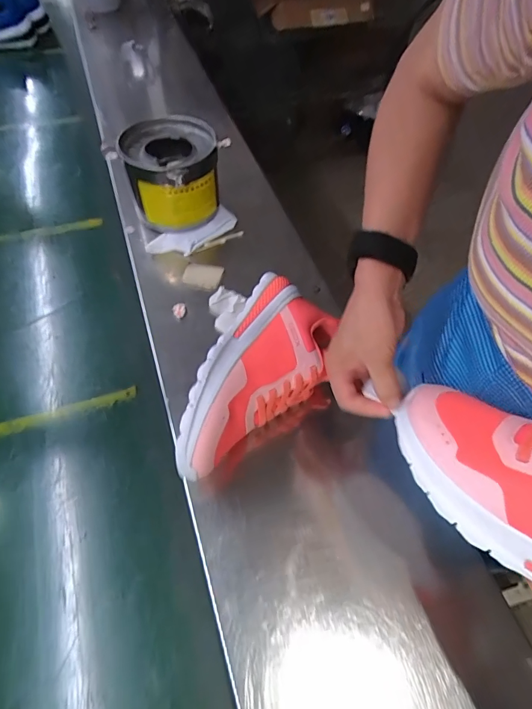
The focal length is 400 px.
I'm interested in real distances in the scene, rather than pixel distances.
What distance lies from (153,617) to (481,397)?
0.373m

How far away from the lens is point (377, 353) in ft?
1.101

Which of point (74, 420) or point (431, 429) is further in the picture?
point (74, 420)

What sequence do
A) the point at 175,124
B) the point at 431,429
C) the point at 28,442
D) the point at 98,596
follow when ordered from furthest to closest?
1. the point at 175,124
2. the point at 28,442
3. the point at 98,596
4. the point at 431,429

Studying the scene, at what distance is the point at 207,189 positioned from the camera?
0.605 m

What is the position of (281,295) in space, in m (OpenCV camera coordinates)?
(0.019, -0.070, 0.470)

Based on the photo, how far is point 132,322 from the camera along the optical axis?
1.921ft

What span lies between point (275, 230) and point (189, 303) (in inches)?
7.59

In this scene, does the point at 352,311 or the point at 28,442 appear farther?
the point at 28,442

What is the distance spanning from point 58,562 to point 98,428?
14.5cm

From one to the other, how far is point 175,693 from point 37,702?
0.393 ft

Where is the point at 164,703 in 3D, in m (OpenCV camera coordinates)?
(-0.090, 0.309, 0.353)

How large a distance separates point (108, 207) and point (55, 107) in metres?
0.444

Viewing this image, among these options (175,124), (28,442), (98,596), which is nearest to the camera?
(98,596)

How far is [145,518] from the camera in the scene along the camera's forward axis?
1.418 ft

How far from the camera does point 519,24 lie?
20.6 cm

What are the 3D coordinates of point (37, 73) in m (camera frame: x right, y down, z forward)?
(-0.598, -0.737, 1.041)

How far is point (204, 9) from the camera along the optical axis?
4.947ft

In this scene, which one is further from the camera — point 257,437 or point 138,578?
point 257,437

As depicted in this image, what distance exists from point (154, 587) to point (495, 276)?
1.357 feet

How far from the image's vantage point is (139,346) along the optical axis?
552mm

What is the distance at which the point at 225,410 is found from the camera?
38.3 cm

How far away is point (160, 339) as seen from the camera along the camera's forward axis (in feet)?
1.706
